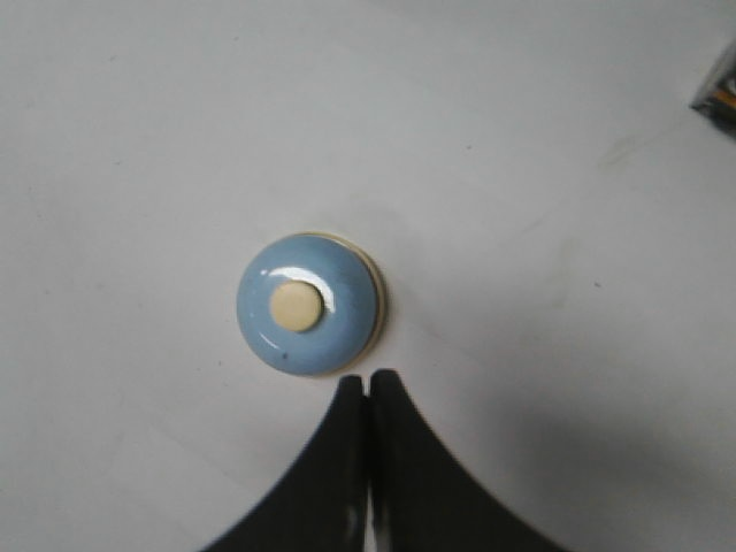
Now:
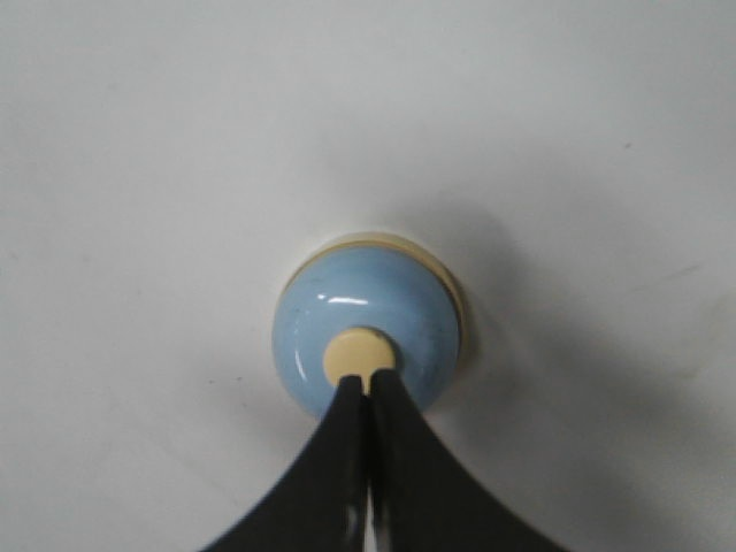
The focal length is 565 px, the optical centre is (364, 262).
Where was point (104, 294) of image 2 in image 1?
[113, 311]
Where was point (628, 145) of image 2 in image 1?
[474, 146]
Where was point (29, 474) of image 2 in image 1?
[58, 470]
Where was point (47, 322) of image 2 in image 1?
[71, 339]
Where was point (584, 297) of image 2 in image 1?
[467, 257]
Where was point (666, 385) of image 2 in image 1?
[542, 315]
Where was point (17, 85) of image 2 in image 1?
[47, 170]
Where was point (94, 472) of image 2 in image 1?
[111, 459]
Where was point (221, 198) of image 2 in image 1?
[195, 226]
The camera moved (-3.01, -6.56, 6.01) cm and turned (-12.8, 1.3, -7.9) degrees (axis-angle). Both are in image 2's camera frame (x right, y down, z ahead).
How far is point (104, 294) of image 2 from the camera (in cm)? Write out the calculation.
In image 1: (113, 311)
Lens distortion: small
Without the rotation = (113, 311) rotated by (12.8, -1.3, 7.9) degrees = (99, 147)
Shift in y = 147 − 294 = -147 px
Pixels from centre = 147 − 262 = -115 px
Depth = (focal length × move down − pixels from centre × move ahead) / shift = (565 × (-6.56) − (-115) × 6.01) / (-147) = (-3706.4 − (-691.15)) / (-147) = -3015.25 / (-147) = 20.5 cm
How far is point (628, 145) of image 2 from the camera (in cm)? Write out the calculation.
In image 1: (474, 146)
Lens distortion: small
Without the rotation = (474, 146) rotated by (12.8, -1.3, 7.9) degrees = (493, 24)
Shift in x = 493 − 628 = -135 px
Pixels from centre = 493 − 364 = 129 px
Depth = (focal length × move right − pixels from centre × move ahead) / shift = (565 × (-3.01) − 129 × 6.01) / (-135) = (-1700.65 − 775.29) / (-135) = -2475.94 / (-135) = 18.3 cm
